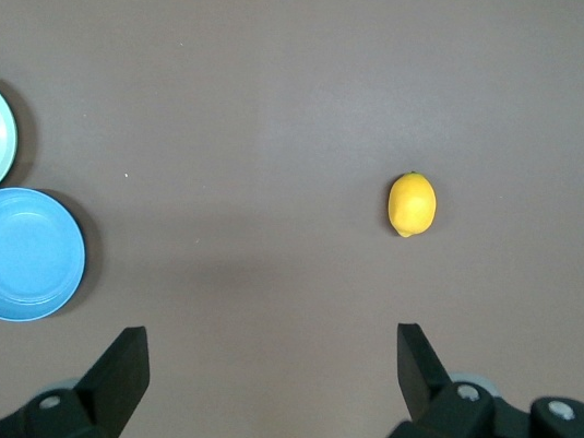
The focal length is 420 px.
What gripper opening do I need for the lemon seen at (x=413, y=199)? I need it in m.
0.063 meters, roughly.
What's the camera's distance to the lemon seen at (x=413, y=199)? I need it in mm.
Depth: 573 millimeters.
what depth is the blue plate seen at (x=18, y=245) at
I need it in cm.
Its depth is about 63.0 centimeters.
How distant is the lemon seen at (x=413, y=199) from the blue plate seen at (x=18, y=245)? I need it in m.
roughly 0.585 meters
